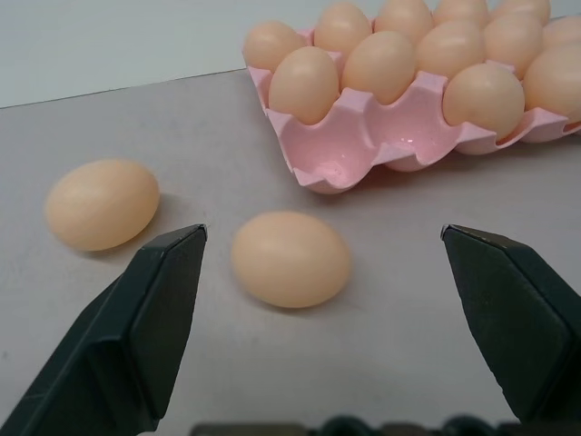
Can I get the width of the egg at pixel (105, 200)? 1.9 in
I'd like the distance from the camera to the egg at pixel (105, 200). 5.8 in
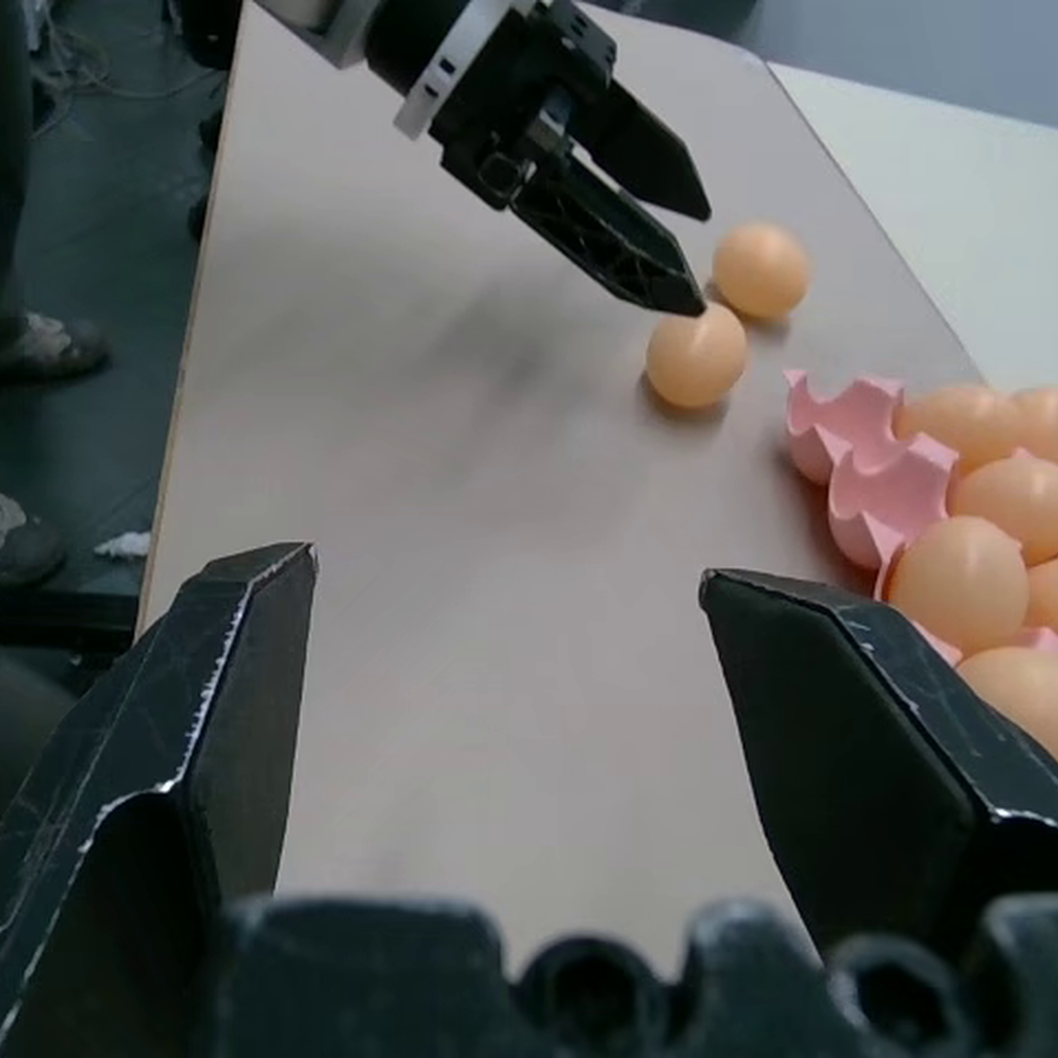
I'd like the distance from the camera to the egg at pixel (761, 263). 15.6 in
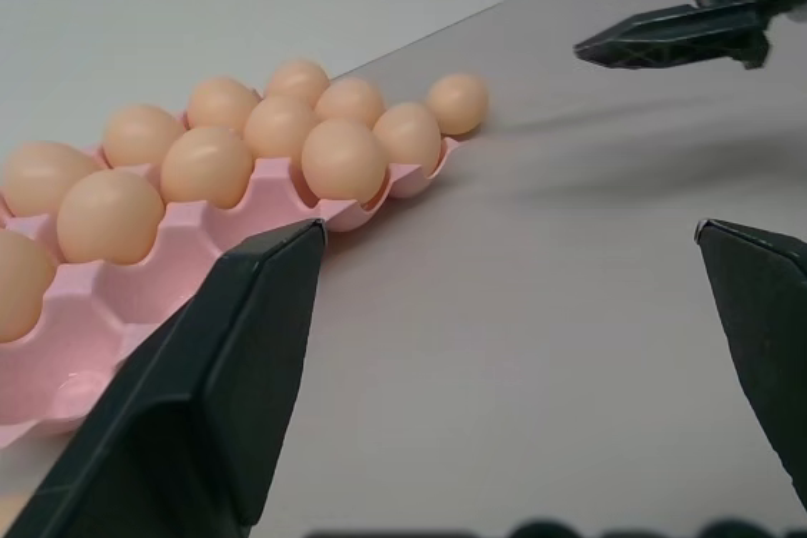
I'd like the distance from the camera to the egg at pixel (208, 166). 9.8 in
